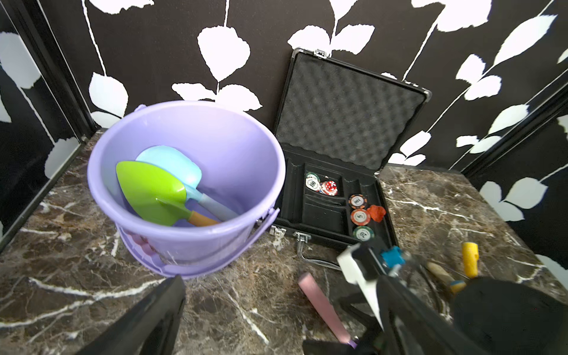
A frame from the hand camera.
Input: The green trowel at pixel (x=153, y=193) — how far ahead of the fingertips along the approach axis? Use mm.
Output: approx. 166 mm
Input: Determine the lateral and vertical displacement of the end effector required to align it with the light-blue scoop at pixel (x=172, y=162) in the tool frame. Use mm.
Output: 156 mm to the left and 32 mm down
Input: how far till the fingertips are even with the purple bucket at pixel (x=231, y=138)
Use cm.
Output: approx. 25.5 cm
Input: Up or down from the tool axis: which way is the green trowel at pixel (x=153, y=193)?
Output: down
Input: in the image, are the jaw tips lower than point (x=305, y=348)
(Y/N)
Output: N
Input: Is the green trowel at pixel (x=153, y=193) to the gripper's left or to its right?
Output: left
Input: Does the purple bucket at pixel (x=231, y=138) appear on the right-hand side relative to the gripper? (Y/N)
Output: N
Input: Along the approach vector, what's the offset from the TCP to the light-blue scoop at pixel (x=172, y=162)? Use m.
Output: approx. 0.204 m
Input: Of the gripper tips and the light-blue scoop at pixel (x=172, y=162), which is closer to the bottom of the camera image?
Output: the gripper tips
